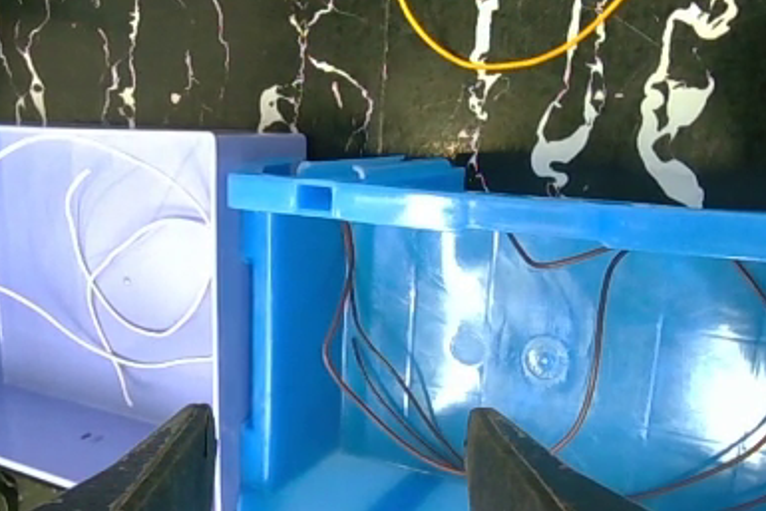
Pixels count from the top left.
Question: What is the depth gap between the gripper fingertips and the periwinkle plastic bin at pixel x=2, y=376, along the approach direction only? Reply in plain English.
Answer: 204 mm along the approach axis.

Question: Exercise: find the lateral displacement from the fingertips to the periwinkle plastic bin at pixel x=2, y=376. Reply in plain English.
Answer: It comes to 212 mm left.

